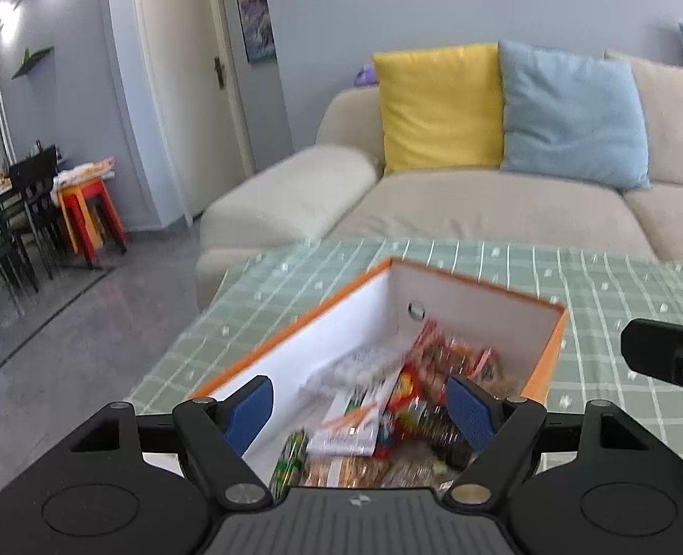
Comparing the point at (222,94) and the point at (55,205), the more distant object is the point at (222,94).
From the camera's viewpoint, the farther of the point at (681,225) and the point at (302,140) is the point at (302,140).
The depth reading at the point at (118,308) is 1.59 metres.
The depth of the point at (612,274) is 0.53 metres.
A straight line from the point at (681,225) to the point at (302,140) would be 1.45 metres long.
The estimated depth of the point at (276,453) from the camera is 0.36 metres.
